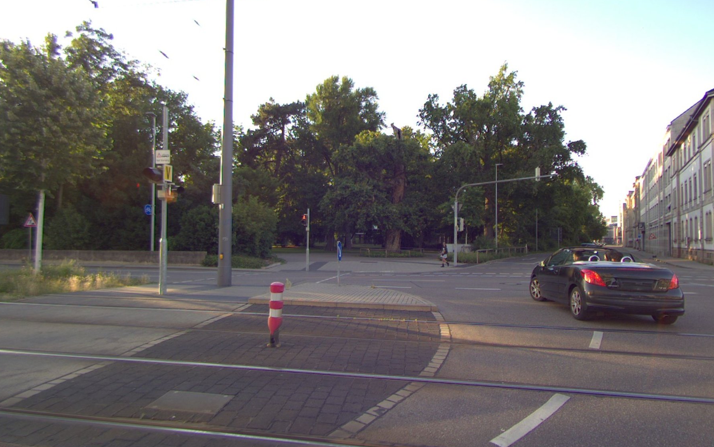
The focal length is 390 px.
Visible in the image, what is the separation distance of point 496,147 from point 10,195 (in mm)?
39932

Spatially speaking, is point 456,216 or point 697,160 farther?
point 697,160

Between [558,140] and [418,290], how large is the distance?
128ft

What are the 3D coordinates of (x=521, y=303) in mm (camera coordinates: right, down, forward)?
(3736, 1747, 8868)

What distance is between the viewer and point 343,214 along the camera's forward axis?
40.4 m

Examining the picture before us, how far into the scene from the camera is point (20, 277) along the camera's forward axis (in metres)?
11.9

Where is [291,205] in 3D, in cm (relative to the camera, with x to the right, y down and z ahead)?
(-1119, -293, 6732)

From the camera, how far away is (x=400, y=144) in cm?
3535

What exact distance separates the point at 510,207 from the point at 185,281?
38696mm

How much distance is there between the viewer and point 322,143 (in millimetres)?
50970

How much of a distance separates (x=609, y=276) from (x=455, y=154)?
98.9ft

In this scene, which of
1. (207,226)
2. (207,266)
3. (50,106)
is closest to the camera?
(50,106)

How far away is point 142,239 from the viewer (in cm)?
2608

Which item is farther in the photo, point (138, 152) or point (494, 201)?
point (494, 201)

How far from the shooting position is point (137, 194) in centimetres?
2598

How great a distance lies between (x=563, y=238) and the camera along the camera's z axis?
2744 inches

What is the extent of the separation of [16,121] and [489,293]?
14600 millimetres

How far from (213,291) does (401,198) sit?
32.0 metres

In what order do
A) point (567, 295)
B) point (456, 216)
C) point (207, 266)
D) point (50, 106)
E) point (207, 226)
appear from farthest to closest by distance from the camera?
point (456, 216) > point (207, 226) > point (207, 266) > point (50, 106) > point (567, 295)

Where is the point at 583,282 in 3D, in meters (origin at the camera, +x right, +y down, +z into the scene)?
(4.09, 1.02, 7.03)

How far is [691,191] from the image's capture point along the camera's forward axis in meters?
36.5

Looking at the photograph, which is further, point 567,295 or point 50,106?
point 50,106

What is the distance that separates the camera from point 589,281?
701cm
